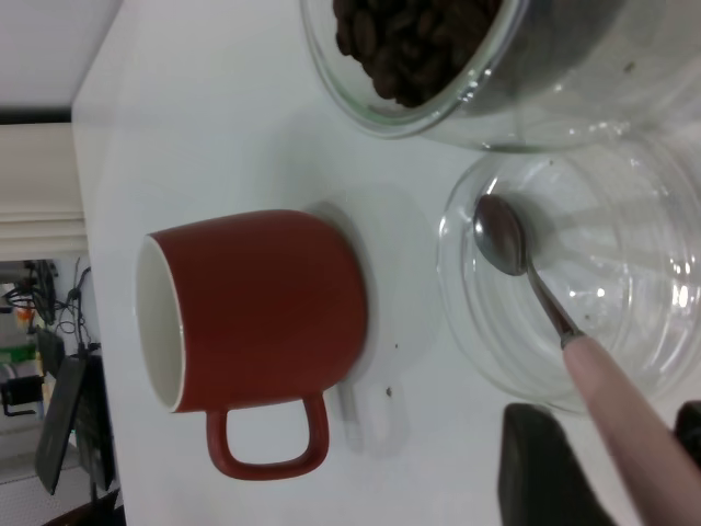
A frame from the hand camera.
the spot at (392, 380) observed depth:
30 centimeters
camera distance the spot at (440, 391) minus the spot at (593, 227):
7 centimeters
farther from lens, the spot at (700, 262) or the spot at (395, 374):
The spot at (395, 374)
